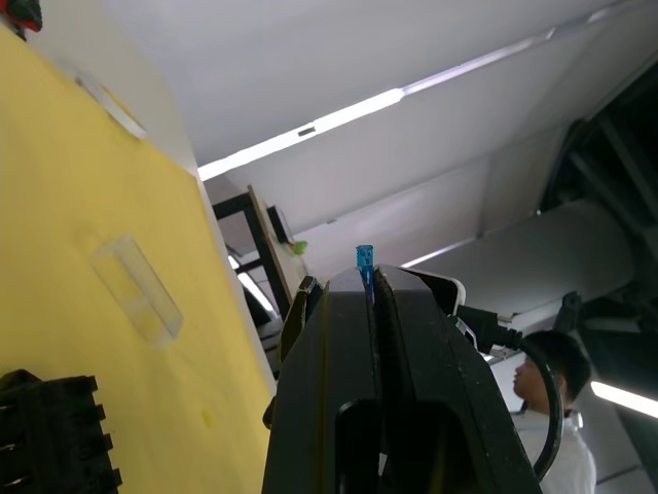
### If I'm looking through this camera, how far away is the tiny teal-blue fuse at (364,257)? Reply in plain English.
Roughly 4.1 inches from the viewpoint.

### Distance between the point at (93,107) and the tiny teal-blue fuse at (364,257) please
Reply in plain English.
16.5 inches

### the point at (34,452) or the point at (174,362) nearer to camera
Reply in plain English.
the point at (34,452)

